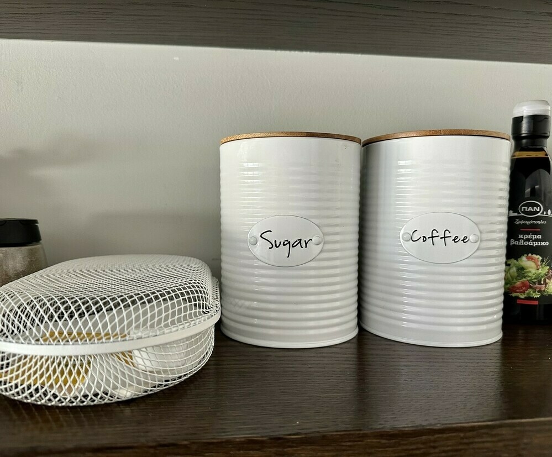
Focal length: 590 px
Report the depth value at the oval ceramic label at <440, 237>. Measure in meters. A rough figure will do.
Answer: 0.45 m.
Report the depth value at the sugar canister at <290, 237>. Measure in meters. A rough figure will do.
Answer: 0.45 m.
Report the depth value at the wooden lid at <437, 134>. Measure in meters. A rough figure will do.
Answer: 0.45 m.
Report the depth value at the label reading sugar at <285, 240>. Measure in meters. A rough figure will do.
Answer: 0.45 m.
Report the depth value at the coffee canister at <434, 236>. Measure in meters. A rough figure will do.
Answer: 0.46 m.
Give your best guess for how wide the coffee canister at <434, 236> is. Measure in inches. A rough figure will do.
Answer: 4 in.
